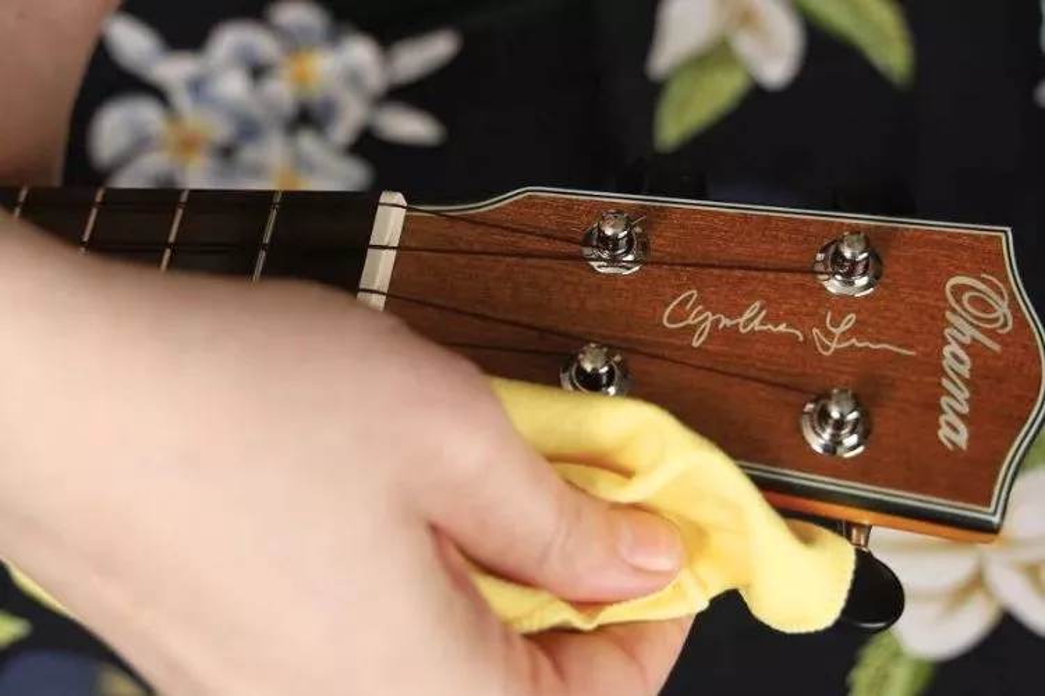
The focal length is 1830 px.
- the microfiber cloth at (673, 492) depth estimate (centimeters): 36.8
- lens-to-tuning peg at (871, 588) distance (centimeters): 37.6
